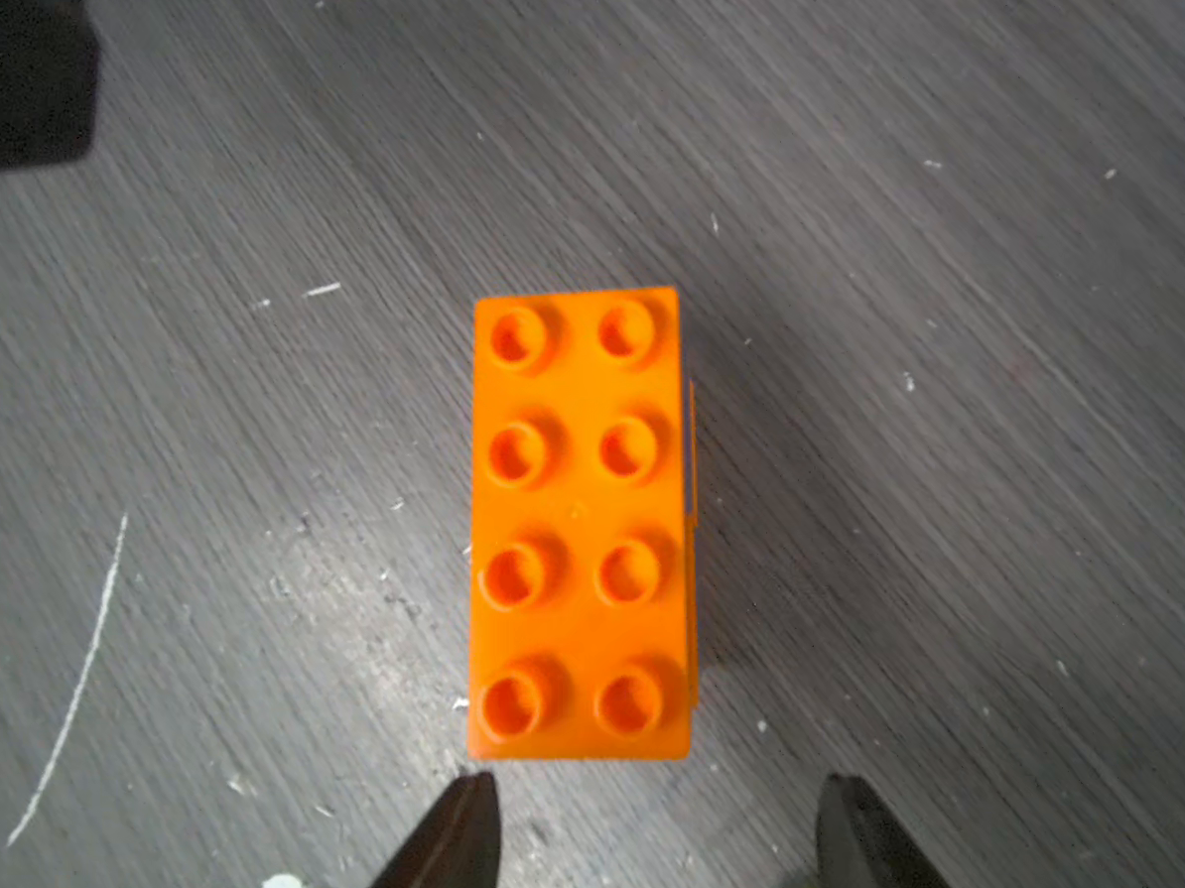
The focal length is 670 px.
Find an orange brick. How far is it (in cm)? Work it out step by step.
Pixel: (583, 623)
Opposite edges: (472, 523), (693, 523)
Size in pixels = 693 - 472 = 221 px
Physical size ≈ 3.1 cm
Depth = focal length * physical size / size in pixels = 670 * 3.1 / 221 = 9.4 cm
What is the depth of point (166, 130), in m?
0.190
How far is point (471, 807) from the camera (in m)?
0.082
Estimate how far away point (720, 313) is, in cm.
16.5
